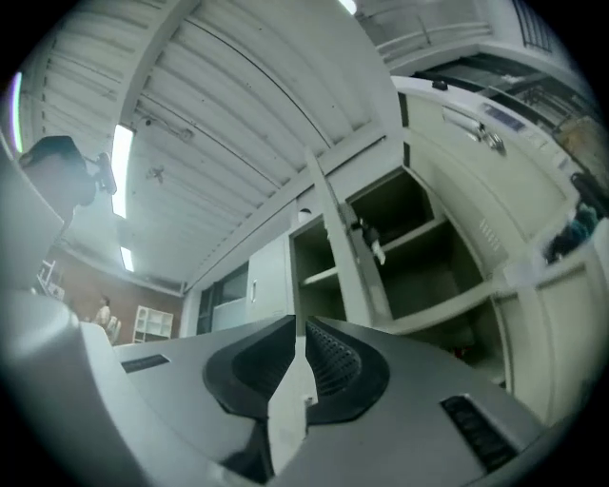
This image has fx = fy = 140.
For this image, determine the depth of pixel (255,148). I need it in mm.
1233 mm

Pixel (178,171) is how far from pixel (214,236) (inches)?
46.9 in

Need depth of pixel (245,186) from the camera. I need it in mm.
1569 mm

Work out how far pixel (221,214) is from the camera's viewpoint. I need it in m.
1.838 m

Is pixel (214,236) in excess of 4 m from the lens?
no

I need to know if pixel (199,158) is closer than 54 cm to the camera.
no

